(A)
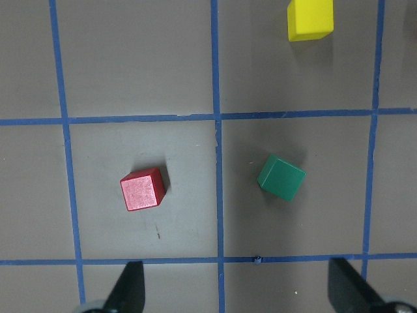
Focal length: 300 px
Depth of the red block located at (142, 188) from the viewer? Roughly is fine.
~438mm.
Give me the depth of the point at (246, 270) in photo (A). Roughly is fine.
~510mm.
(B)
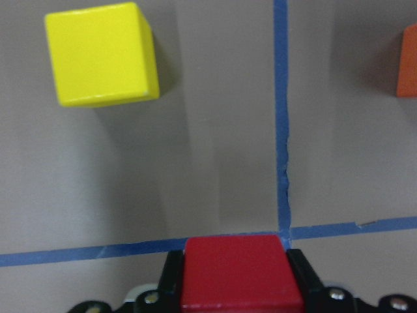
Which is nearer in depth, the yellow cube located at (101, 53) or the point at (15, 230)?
The yellow cube located at (101, 53).
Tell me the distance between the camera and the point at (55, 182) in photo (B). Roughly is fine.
~201mm.
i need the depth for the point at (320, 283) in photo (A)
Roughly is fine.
~512mm.
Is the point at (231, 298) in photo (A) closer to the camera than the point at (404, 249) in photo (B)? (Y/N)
N.
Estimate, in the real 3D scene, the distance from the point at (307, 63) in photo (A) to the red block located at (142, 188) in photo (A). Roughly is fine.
~307mm.
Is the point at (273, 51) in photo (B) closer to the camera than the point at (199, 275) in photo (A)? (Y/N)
Y.
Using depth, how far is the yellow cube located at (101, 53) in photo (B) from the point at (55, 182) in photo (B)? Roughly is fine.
~97mm.
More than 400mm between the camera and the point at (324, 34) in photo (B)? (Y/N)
N.
